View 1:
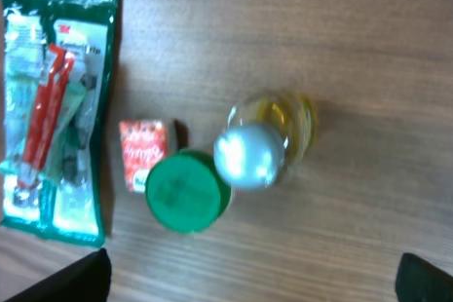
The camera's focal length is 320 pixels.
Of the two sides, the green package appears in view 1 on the left.
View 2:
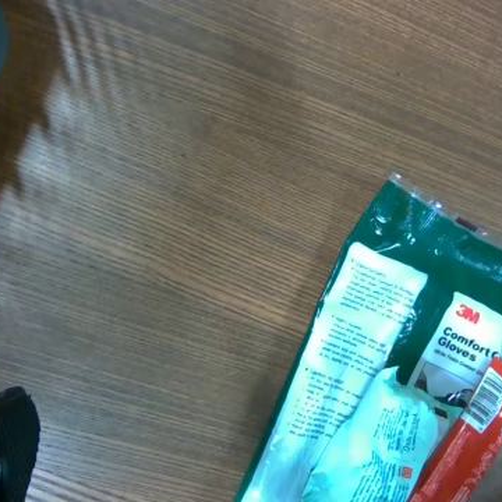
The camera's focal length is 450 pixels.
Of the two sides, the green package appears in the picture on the right.
